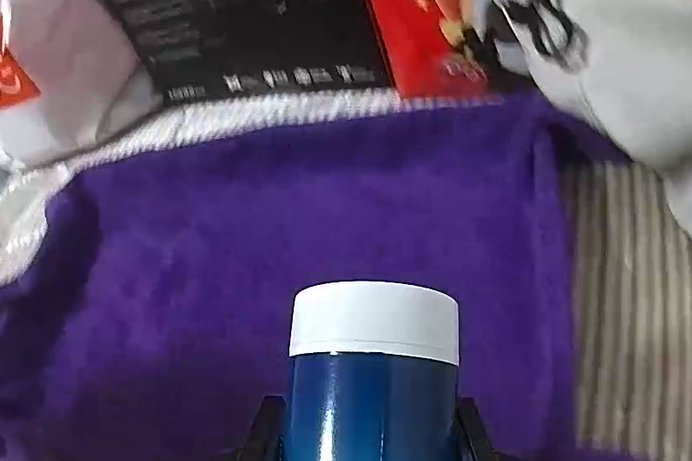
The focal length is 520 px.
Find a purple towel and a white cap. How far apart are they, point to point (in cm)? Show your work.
Purple towel: at (137, 346), depth ≈ 27.8 cm
White cap: at (397, 319), depth ≈ 9.8 cm
Offset across the image ≈ 14.2 cm
Depth offset = 27.8 - 9.8 = 18.0 cm
Total distance = sqrt(offset across the image^2 + depth offset^2) = sqrt(14.2^2 + 18.0^2) = 22.9 cm
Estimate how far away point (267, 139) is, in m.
0.305
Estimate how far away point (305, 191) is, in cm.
30.9
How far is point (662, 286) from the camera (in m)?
0.221
